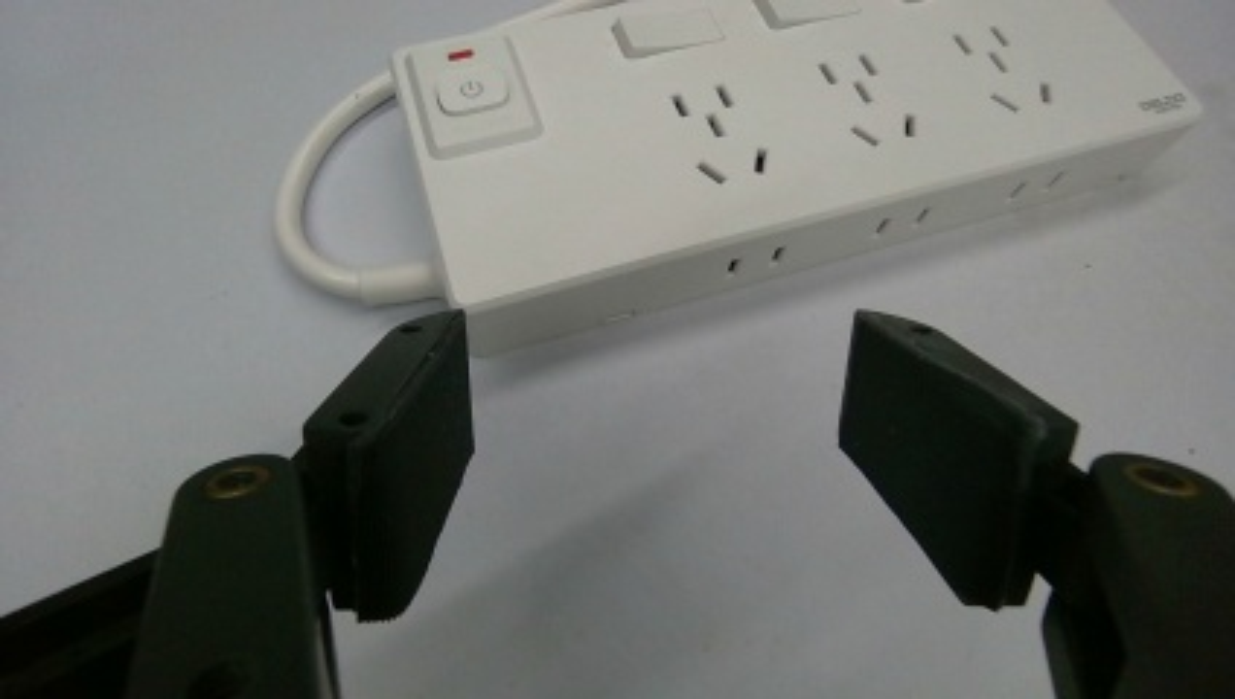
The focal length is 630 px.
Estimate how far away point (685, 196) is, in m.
0.156
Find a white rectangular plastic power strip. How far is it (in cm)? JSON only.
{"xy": [674, 147], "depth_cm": 16.2}
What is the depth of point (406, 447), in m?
0.079
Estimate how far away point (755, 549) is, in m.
0.148
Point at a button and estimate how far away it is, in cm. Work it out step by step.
Pixel: (473, 91)
Endpoints: (437, 96), (506, 82)
Apparent size = √((506 - 437)² + (96 - 82)²) = 70 px
Real size ≈ 1.8 cm
Depth = focal length × real size / apparent size = 630 × 1.8 / 70 = 16.2 cm
